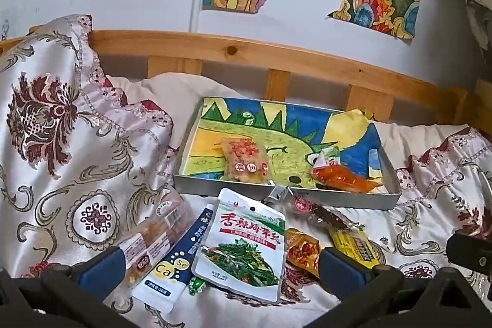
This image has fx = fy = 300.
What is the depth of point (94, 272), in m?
0.107
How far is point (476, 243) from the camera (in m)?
0.125
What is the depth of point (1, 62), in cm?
34.6
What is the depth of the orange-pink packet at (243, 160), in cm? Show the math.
True size: about 7.0 cm
Edges: (225, 162), (268, 158)
Size in pixels = sqrt((268 - 225)^2 + (162 - 158)^2) = 43 px
Depth = focal length * true size / size in pixels = 300 * 7.0 / 43 = 48.8 cm
